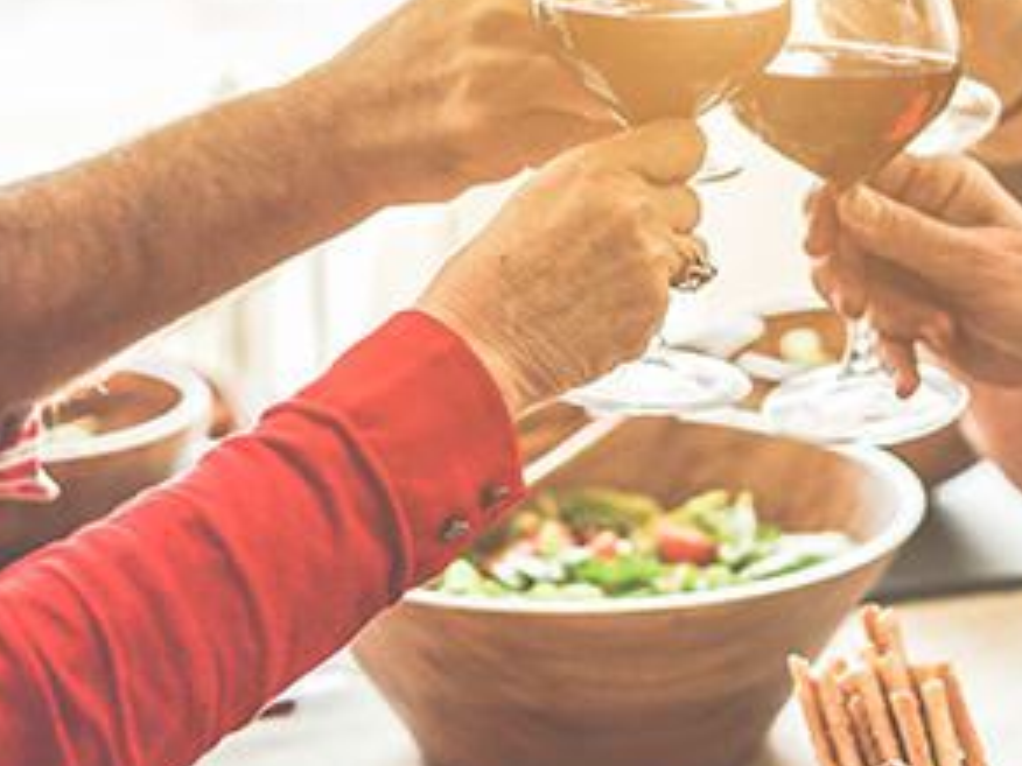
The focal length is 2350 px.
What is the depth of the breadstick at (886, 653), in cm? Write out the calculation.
Edges: (868, 607), (895, 697)
Physical size ~ 5.2 cm
Apparent size = sqrt((895 - 868)**2 + (697 - 607)**2) = 94 px
Depth = focal length * physical size / apparent size = 2350 * 5.2 / 94 = 130.0 cm
